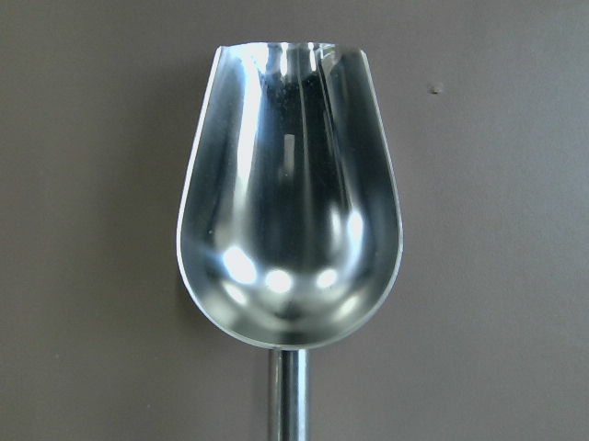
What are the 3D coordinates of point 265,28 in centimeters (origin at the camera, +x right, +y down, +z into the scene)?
(-1.6, -9.9, 22.1)

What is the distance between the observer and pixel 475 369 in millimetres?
233

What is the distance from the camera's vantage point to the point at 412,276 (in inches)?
9.05

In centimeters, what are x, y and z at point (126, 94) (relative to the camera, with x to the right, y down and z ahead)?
(-8.8, -6.5, 22.2)

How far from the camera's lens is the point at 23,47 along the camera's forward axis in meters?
0.220

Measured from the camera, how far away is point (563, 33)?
0.223m

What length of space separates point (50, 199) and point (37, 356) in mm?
85

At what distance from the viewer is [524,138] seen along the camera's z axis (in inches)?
8.89

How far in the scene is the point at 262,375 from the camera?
0.232 metres

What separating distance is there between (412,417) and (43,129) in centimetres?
25.2

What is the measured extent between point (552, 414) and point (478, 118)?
0.554 ft

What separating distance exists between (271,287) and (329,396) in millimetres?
77

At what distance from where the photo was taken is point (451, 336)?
23.2 centimetres

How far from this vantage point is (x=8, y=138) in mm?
223

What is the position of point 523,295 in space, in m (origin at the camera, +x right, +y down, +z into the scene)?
(0.124, 0.042, 0.231)

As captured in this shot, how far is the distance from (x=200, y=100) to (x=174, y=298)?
106mm

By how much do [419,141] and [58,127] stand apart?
0.623 ft

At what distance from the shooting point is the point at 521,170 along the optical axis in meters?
0.227
